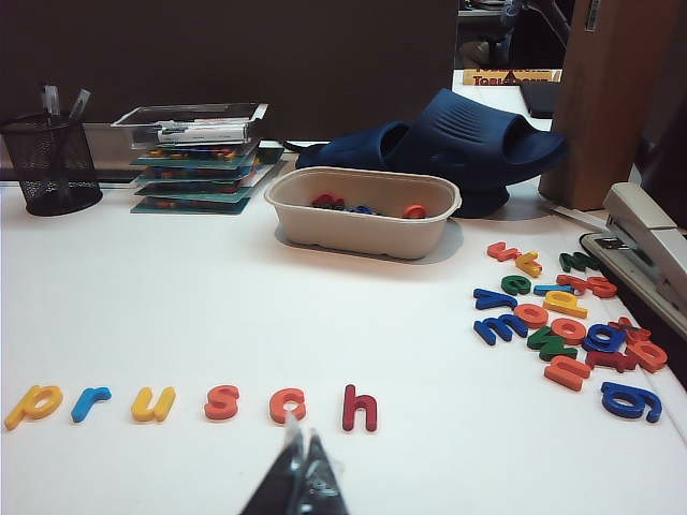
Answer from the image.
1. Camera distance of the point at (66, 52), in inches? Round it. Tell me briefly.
Measured from the camera, the point at (66, 52) is 27 in away.
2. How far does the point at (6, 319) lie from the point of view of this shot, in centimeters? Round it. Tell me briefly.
Measured from the camera, the point at (6, 319) is 39 cm away.
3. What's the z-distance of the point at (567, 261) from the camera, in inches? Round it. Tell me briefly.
The depth of the point at (567, 261) is 17 in.
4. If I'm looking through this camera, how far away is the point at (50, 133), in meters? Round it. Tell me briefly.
From where the picture was taken, the point at (50, 133) is about 0.53 m away.
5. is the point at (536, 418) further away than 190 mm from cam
Yes
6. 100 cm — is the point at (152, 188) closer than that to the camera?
Yes
